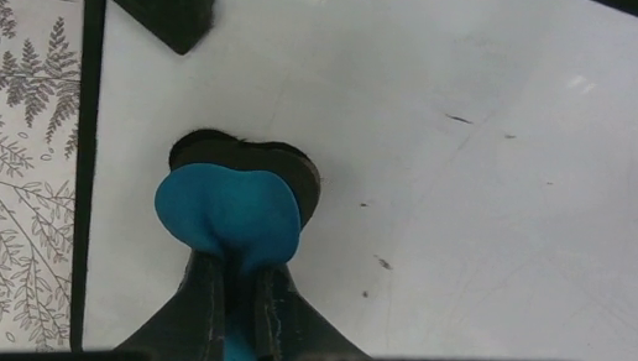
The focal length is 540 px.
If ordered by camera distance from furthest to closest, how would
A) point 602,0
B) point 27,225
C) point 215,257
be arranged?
point 27,225
point 215,257
point 602,0

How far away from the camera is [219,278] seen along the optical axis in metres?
0.112

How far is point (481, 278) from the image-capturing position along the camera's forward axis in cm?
14.3

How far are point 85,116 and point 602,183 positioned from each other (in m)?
0.124

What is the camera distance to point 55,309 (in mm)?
237

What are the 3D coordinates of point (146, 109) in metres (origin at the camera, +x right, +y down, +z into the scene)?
(-0.044, -0.018, 0.132)

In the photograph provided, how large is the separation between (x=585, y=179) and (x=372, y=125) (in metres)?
0.046

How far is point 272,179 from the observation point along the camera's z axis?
0.381 feet

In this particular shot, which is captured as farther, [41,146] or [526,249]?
[41,146]

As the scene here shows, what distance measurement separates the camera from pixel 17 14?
0.265m

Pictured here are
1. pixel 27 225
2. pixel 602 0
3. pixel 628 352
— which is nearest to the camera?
pixel 602 0

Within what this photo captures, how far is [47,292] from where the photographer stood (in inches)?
9.38

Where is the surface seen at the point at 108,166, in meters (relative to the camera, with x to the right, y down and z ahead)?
(-0.060, -0.004, 0.146)

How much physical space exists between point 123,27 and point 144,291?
0.308ft

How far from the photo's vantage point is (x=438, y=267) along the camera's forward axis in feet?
0.473

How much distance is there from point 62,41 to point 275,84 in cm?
19.7

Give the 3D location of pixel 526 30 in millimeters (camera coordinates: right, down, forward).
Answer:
(38, -28, 106)

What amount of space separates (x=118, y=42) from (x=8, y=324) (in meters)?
0.177

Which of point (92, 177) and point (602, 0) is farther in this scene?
point (92, 177)

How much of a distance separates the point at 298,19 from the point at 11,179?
0.201 metres

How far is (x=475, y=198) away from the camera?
13.0cm

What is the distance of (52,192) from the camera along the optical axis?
0.816ft
